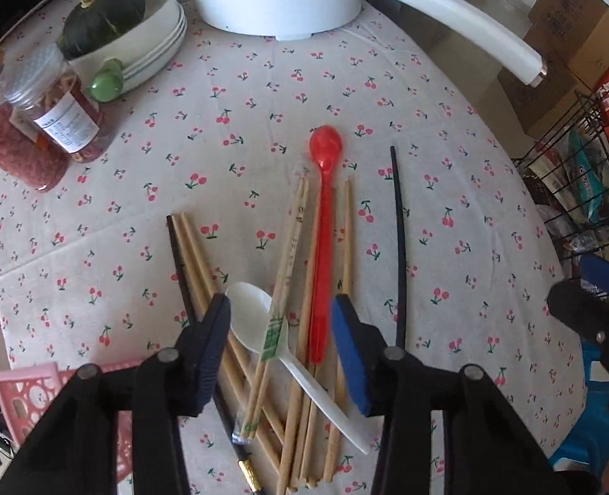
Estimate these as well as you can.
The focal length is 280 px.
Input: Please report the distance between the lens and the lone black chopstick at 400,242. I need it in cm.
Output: approx. 20.5 centimetres
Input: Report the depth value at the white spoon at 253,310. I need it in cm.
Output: approx. 18.5 centimetres
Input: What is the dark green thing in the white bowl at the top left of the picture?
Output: It looks like a dark green squash or pumpkin.
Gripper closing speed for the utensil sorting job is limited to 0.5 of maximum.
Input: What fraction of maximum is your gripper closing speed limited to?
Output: 0.5 of maximum
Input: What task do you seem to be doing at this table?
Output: Picking up or sorting chopsticks and spoons
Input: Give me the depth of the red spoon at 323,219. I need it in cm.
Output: approx. 20.5 centimetres
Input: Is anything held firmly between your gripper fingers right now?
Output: No, the gripper's fingers are open and don't appear to be gripping anything.
